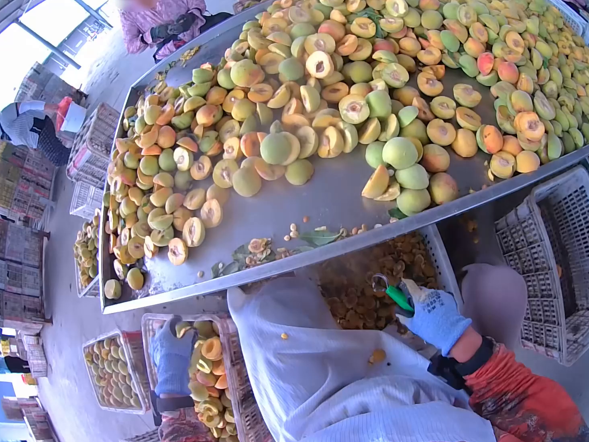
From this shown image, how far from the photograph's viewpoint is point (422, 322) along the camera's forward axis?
0.969ft

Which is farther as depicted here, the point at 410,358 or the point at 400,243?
the point at 400,243

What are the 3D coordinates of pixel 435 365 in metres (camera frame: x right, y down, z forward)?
(0.213, 0.217, 0.280)

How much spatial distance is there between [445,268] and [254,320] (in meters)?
0.42

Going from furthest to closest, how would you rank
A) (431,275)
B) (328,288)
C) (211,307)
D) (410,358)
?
1. (211,307)
2. (328,288)
3. (431,275)
4. (410,358)

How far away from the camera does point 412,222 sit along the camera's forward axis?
361 mm

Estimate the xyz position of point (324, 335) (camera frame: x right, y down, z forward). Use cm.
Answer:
(5.3, 20.5, 40.9)

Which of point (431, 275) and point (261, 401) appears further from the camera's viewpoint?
point (431, 275)

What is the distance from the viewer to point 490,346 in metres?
0.22

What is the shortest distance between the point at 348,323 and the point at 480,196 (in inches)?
17.86

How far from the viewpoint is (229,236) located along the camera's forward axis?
533 mm

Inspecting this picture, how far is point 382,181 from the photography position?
0.39 m

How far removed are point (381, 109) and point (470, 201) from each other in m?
0.24

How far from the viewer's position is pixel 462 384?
10.00 inches

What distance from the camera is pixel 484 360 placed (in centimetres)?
21.6

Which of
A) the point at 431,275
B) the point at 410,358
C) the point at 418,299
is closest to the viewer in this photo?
the point at 418,299

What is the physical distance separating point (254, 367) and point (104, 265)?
2.000ft

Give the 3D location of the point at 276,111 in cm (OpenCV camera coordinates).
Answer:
(-4.4, -26.5, 55.7)

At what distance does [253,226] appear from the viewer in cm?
51.6

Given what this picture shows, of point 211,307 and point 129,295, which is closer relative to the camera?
point 129,295

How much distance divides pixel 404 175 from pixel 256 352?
1.360 feet

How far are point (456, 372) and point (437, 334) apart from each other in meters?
0.07

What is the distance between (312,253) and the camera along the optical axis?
0.41m
